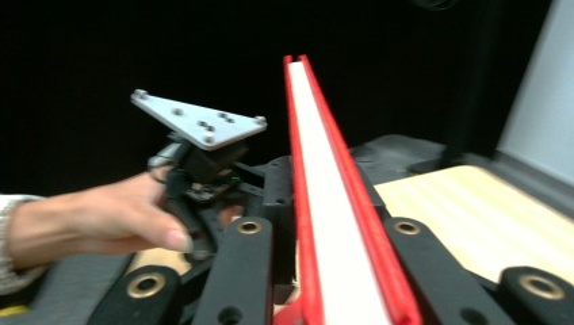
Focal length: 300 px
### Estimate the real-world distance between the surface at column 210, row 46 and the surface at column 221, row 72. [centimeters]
11.0 cm

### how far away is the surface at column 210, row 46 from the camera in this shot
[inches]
46.0 in

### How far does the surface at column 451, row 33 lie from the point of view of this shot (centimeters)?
132.8 cm

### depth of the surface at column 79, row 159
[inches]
48.9 in

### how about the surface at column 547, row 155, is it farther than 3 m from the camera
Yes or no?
No

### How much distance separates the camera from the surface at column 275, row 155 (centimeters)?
155.0 cm

